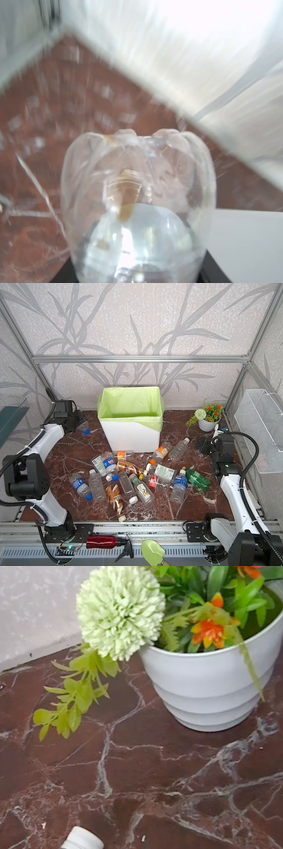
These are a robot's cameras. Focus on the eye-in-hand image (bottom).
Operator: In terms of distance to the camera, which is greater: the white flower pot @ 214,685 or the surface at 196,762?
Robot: the surface at 196,762
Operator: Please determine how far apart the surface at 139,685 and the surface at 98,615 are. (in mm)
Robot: approx. 179 mm
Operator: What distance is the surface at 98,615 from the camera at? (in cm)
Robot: approx. 25.3 cm
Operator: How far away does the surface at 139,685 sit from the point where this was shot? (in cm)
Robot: approx. 42.7 cm
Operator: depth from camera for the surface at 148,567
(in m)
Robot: approx. 0.290 m
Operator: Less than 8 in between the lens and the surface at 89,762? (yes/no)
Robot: no
